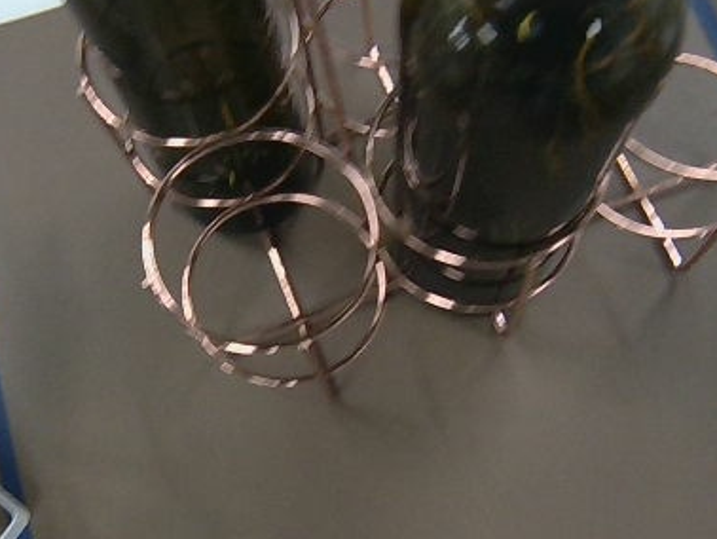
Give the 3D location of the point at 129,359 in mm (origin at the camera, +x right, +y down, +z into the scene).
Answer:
(-112, 44, 427)

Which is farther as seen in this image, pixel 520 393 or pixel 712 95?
pixel 712 95

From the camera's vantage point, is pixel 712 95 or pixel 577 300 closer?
pixel 577 300

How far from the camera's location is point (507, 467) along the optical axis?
401 mm

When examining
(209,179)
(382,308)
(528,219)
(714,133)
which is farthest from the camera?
(714,133)

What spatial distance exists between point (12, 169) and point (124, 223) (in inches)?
2.78

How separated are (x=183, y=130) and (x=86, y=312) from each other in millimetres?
126

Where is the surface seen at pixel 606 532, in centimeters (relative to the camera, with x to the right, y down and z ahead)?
(11.0, 11.7, 39.0)

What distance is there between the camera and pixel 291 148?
398 mm

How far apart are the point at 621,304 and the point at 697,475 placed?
0.09 m

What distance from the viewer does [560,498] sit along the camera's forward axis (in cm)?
39.6

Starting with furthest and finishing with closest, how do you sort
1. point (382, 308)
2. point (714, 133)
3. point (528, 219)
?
point (714, 133)
point (382, 308)
point (528, 219)

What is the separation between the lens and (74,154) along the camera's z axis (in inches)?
18.34

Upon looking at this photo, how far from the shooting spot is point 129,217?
45.2cm

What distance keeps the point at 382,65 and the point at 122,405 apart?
0.720 ft

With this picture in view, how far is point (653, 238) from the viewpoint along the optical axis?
0.43 m

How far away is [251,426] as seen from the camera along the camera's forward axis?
1.356ft

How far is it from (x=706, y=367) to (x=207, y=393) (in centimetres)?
23.3

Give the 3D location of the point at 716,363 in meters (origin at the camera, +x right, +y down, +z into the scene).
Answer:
(0.164, 0.044, 0.413)

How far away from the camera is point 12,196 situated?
1.509 ft

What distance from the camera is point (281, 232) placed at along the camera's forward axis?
0.44m

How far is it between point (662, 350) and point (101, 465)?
0.27 metres

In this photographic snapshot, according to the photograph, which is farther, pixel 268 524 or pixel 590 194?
pixel 268 524
